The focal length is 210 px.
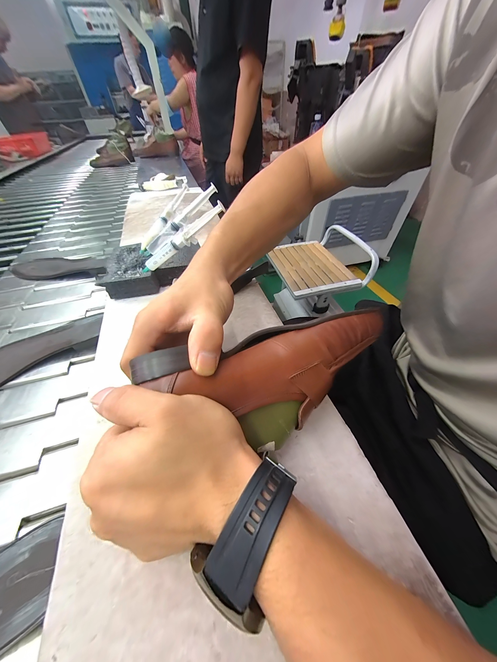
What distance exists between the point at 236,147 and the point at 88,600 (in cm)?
134.5

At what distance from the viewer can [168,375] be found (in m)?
0.153

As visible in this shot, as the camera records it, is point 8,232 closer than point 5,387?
No

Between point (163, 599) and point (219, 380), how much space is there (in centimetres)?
14.2

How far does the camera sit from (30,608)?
0.155m

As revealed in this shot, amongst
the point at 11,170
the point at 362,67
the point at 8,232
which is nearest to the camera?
the point at 8,232

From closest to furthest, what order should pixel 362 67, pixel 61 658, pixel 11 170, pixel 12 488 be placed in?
pixel 61 658, pixel 12 488, pixel 362 67, pixel 11 170

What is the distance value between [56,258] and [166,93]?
1.847 m

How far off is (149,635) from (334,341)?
23.0 centimetres

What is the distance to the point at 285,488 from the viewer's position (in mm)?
117

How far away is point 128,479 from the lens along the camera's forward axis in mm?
108

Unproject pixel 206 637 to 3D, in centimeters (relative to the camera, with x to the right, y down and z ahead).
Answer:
(-2.6, 18.6, 12.6)

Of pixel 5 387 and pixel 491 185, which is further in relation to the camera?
pixel 5 387

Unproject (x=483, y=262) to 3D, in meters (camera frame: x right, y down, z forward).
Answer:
(0.203, -0.059, 0.181)

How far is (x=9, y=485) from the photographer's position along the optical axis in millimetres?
225

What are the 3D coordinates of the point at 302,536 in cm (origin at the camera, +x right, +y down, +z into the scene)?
(2.6, 9.9, 10.0)

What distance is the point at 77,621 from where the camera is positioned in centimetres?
12.8

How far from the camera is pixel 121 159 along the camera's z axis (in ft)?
4.631

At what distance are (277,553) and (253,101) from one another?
136.6 cm

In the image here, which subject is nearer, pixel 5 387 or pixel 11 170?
pixel 5 387

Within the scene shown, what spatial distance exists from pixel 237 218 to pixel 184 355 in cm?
17.6

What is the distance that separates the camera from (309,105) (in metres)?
1.245

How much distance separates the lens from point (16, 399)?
0.291 m
